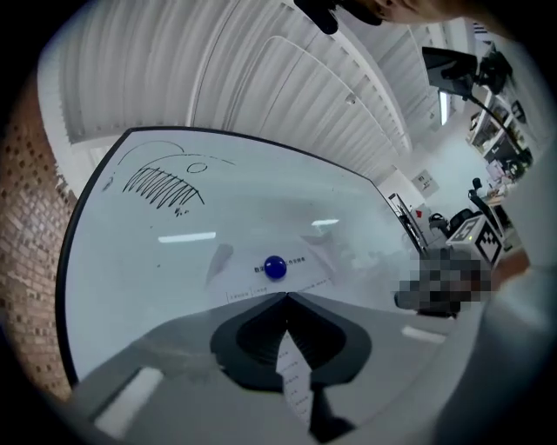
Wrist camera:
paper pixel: (300, 270)
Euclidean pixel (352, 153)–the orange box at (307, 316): No orange box in this image
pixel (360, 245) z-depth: 27.5 centimeters
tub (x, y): Not in this picture
